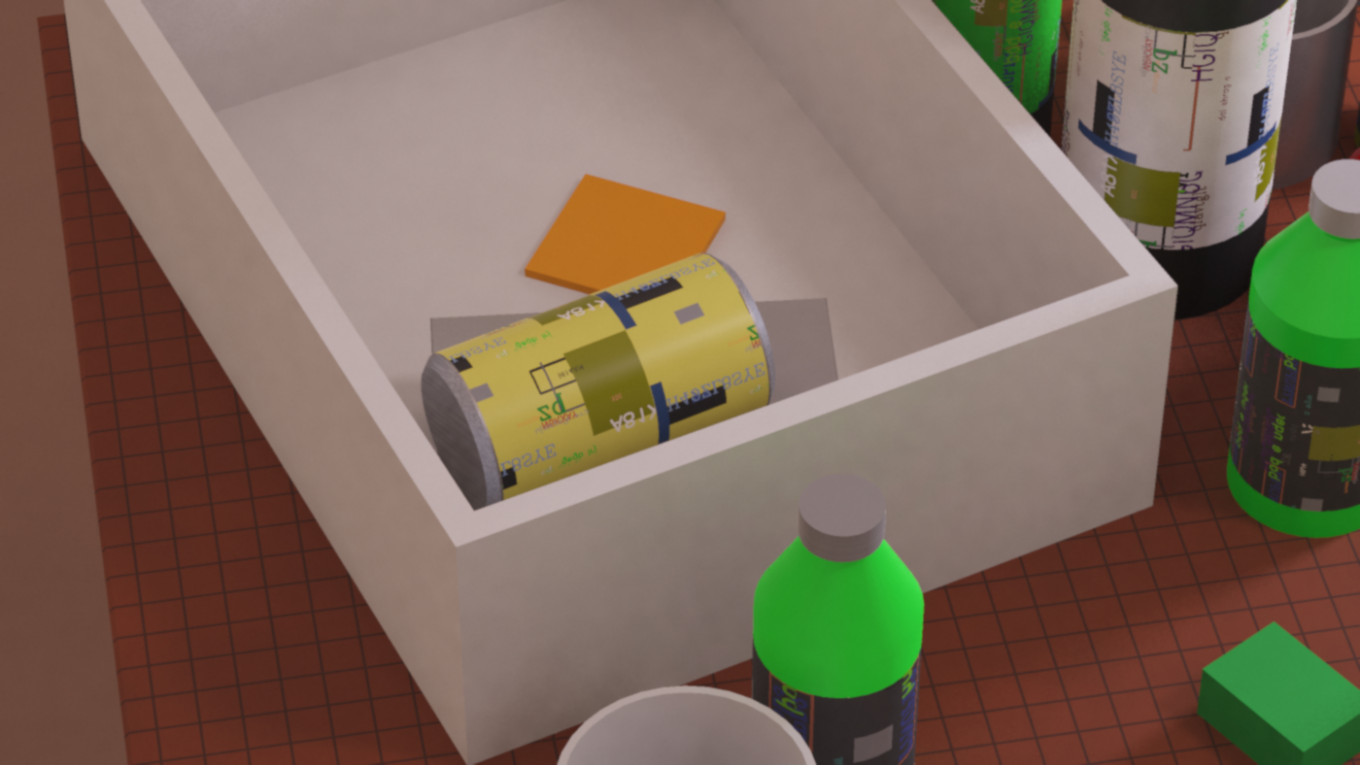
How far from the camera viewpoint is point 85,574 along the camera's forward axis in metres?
2.69

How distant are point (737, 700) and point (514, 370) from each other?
0.17 meters

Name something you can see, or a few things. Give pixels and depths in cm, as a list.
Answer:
- can (597, 380): 157.3 cm
- bottle (841, 630): 146.1 cm

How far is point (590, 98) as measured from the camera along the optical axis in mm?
1852

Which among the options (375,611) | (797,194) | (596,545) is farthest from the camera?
(797,194)

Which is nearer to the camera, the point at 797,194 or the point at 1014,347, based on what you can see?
the point at 1014,347

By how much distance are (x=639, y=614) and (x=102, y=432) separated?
0.874ft

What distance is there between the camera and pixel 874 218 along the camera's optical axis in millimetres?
1796

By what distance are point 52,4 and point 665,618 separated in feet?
5.34

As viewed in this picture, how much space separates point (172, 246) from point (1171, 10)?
1.391ft

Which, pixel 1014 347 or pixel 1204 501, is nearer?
pixel 1014 347

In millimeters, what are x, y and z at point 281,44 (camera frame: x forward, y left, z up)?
(1837, 174, 147)

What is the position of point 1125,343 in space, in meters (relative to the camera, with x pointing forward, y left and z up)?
(1.603, -0.169, 0.015)

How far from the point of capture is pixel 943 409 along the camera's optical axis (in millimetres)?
1577

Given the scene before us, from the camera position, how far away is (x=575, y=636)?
156.2 centimetres

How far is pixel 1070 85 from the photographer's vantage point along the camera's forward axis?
171.6 centimetres

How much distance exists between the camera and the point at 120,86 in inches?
68.44

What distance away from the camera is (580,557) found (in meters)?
1.53
